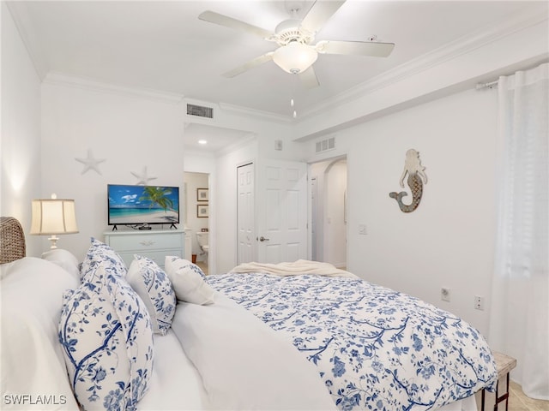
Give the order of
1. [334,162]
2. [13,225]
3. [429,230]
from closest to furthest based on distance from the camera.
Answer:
[13,225], [429,230], [334,162]

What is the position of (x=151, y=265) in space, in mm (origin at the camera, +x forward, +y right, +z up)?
(1618, -659, -319)

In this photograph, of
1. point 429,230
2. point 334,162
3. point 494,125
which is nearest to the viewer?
point 494,125

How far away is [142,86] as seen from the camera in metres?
3.51

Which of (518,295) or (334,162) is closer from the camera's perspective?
(518,295)

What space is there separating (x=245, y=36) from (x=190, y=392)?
2494mm

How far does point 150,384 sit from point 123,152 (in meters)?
3.10

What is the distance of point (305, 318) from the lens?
150 centimetres

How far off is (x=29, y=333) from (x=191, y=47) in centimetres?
253

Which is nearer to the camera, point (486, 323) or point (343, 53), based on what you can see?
point (343, 53)

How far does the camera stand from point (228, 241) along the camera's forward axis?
543 centimetres

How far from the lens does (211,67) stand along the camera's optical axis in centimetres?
304

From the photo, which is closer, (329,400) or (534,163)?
(329,400)

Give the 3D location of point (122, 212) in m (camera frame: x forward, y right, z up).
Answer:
(3.44, -1.73, -0.08)

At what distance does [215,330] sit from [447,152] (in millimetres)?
2749

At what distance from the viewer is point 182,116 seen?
12.7 feet

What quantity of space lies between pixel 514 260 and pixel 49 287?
301cm

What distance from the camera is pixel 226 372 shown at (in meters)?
1.06

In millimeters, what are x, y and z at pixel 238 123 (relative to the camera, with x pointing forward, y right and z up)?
(4309, -520, 1168)

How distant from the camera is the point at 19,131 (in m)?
2.30

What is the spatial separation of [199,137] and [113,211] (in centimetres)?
191

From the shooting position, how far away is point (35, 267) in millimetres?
1203

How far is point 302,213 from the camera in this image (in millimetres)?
4809
